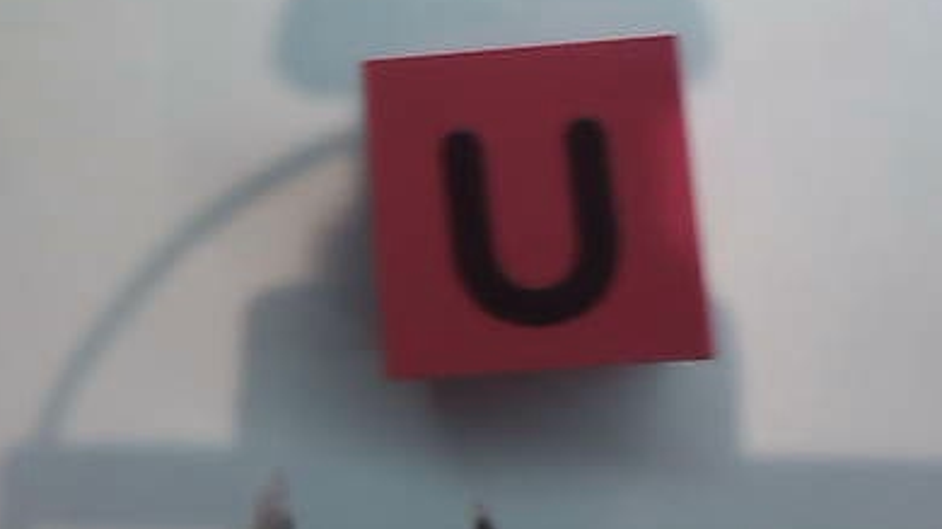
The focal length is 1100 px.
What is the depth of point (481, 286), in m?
0.17
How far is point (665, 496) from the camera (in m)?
0.21
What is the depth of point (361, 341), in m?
0.22
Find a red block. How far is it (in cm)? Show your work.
Position in the image: (530, 165)
Edge pixels: (524, 49), (549, 367)
Apparent span = sqrt((549 - 524)**2 + (367 - 49)**2) = 319 px
Real span ~ 5.0 cm
Distance from the camera = focal length * real span / apparent span = 1100 * 5.0 / 319 = 17.2 cm
